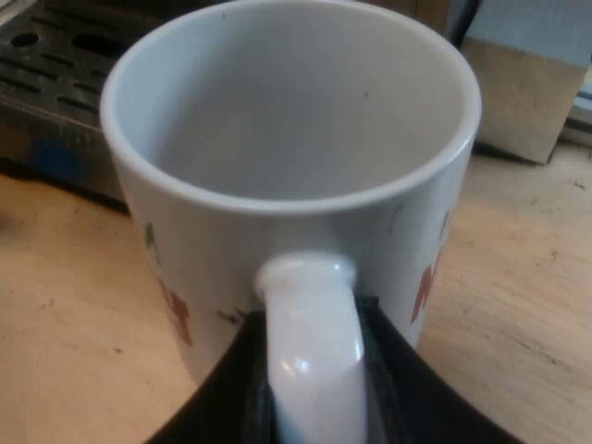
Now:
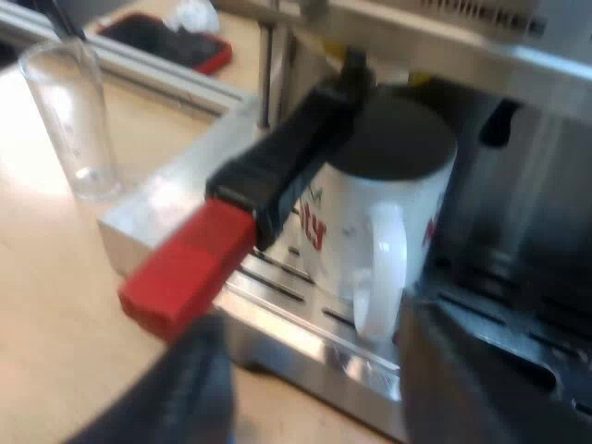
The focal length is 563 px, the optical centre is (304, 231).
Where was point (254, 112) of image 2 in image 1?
out of view
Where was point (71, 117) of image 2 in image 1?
out of view
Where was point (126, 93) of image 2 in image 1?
out of view
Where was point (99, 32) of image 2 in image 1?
out of view
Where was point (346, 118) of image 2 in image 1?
out of view
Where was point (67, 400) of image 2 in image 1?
out of view
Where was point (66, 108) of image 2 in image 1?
out of view
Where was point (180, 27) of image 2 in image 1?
out of view
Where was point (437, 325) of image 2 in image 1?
on the gripper
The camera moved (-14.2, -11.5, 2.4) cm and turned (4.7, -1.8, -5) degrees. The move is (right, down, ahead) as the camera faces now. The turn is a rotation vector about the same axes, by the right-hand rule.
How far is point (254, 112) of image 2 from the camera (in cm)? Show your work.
Match in image 1: out of view, so can't triangulate
Estimated depth ≈ 49.2 cm
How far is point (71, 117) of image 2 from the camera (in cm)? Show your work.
Match in image 1: out of view, so can't triangulate
Estimated depth ≈ 41.0 cm
